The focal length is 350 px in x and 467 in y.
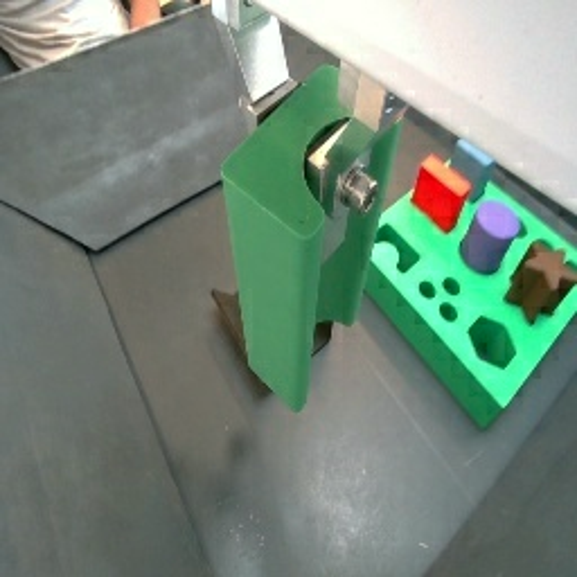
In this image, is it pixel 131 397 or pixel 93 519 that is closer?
pixel 93 519

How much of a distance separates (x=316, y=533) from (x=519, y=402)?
27.0cm

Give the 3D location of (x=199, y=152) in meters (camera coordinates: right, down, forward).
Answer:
(-0.137, -0.170, 0.583)

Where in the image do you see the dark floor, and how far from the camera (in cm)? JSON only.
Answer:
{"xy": [136, 431], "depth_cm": 37.8}

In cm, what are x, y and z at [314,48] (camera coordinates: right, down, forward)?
(6.1, -34.1, 66.1)

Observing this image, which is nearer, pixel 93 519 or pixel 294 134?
pixel 294 134

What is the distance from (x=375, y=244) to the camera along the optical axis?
0.468 metres

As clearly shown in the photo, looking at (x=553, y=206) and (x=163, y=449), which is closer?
(x=163, y=449)

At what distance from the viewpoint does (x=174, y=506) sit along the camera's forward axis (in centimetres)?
35.2

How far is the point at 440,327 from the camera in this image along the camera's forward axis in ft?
1.341

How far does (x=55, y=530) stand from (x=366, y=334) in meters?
0.360

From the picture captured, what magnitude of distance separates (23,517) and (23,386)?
0.100 meters

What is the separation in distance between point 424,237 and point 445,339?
0.120m

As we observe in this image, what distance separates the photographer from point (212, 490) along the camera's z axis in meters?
0.376

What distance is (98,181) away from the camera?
0.526 meters

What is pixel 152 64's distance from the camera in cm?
55.2

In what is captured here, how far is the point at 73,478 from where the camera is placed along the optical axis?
1.008 ft

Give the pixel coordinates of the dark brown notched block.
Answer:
[235,318]

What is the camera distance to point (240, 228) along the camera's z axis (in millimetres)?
116
